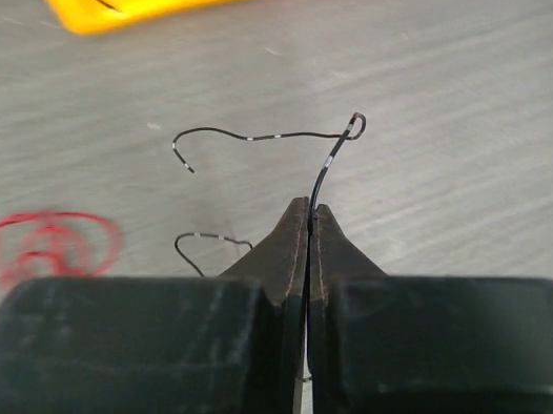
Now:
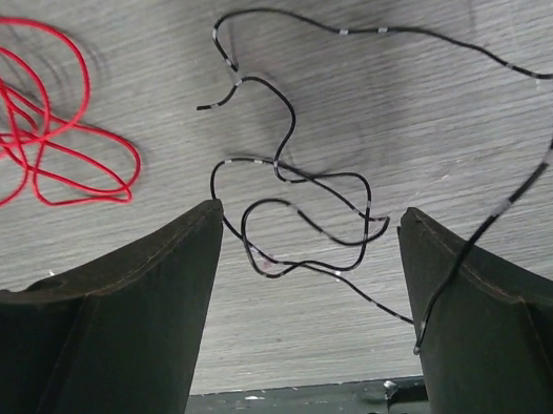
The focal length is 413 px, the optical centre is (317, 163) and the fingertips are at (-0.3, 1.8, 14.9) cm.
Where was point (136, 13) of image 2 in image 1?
[148, 207]
